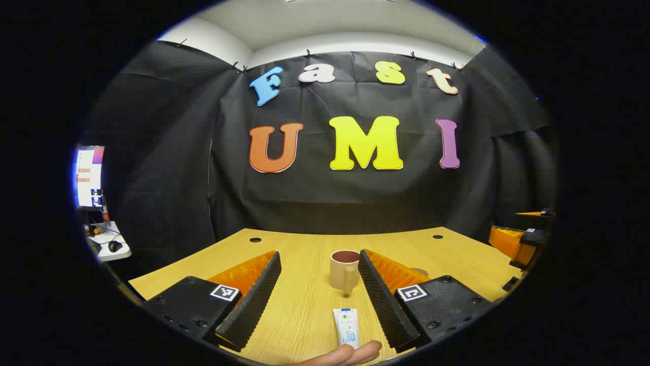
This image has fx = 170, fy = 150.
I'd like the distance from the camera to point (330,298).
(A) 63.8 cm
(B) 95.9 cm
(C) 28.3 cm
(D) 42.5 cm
C
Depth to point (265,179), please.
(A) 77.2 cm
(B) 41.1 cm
A
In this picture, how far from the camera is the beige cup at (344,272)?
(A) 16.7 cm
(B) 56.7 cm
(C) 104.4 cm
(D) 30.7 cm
D
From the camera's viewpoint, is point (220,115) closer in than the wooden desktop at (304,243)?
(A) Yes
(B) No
B
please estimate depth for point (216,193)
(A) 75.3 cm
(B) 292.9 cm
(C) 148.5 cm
A
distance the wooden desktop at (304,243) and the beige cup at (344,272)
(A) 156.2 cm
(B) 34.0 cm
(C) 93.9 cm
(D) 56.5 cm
B
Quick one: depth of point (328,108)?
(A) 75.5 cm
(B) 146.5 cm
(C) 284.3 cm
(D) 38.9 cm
A
